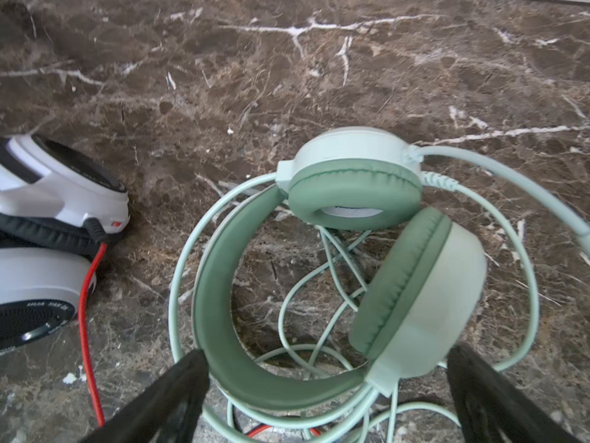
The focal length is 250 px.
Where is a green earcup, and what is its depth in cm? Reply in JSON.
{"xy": [402, 274], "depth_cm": 12.9}
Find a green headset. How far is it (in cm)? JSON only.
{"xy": [350, 183], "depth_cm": 14.8}
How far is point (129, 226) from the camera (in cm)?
24.6
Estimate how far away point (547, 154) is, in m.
0.25
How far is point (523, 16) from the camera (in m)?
0.30
